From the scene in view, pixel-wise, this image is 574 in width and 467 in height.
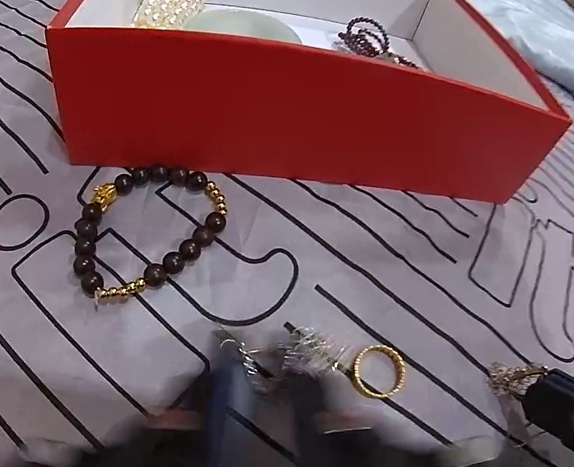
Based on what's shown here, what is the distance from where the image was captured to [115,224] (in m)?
0.144

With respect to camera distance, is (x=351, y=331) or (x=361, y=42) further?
(x=361, y=42)

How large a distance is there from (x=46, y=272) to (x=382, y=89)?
13.8 centimetres

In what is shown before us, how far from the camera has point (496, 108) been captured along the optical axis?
5.81 inches

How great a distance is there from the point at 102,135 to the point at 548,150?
0.680ft

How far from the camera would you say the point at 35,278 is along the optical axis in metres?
0.121

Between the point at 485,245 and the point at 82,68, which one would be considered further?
the point at 485,245

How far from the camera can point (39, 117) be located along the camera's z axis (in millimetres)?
161

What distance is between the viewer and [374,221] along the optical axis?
17.5cm

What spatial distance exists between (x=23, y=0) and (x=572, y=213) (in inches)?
17.07

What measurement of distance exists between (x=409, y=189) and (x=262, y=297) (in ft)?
0.310

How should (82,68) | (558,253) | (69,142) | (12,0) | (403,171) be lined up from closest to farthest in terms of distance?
(82,68) < (69,142) < (403,171) < (558,253) < (12,0)

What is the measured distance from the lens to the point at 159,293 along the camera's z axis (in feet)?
0.437

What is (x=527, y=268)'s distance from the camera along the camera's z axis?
0.185 metres

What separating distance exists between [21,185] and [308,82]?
12.1 centimetres

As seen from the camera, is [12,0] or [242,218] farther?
[12,0]

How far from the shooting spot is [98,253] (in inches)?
5.34

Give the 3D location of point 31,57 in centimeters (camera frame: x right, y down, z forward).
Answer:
(-14.8, -10.5, 18.6)

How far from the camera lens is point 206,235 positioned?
0.145m

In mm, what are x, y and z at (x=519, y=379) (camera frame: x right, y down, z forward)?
(100, 61, 143)

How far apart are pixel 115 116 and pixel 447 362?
0.159 metres

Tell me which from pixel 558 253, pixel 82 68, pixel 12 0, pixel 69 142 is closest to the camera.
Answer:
pixel 82 68

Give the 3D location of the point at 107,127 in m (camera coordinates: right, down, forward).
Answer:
(-0.068, -0.041, 0.140)
